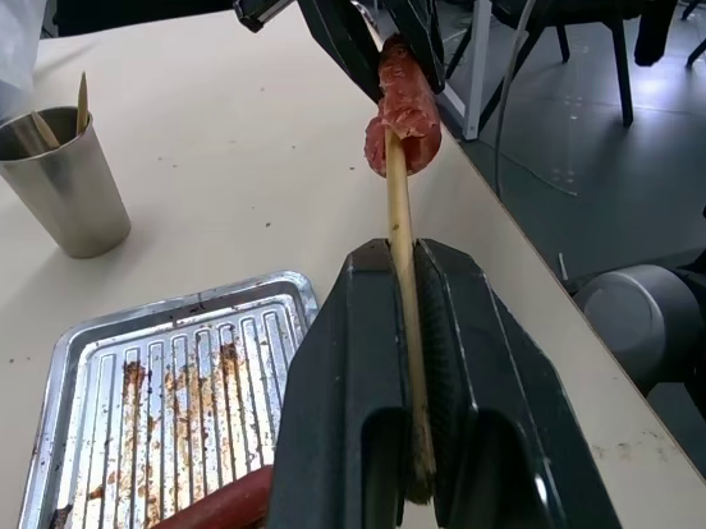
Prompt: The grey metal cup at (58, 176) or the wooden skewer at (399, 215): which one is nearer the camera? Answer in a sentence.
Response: The wooden skewer is nearer.

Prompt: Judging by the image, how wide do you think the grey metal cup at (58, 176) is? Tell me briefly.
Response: Something like 5.6 cm.

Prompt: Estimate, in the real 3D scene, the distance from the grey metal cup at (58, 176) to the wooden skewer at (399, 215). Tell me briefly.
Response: Straight line: 27.1 cm.

